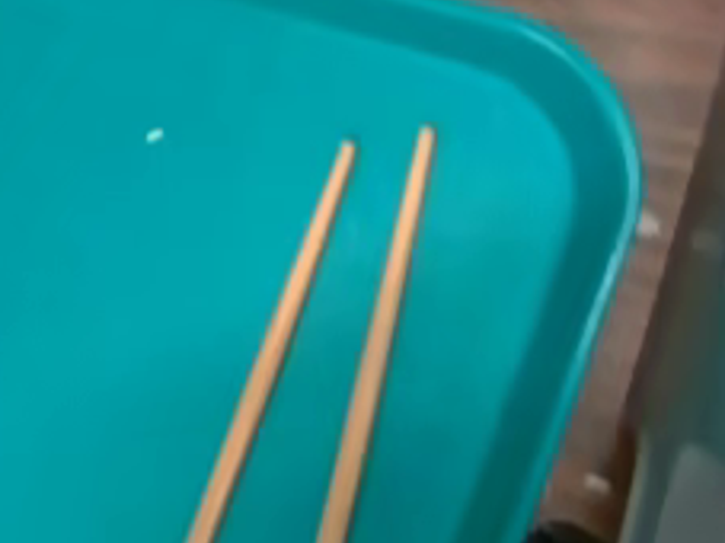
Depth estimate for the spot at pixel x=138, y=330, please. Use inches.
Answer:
Looks like 12.1 inches.
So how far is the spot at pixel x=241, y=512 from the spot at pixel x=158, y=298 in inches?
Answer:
My estimate is 2.6 inches.
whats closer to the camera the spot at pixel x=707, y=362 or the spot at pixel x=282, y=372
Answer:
The spot at pixel x=707, y=362, I think.
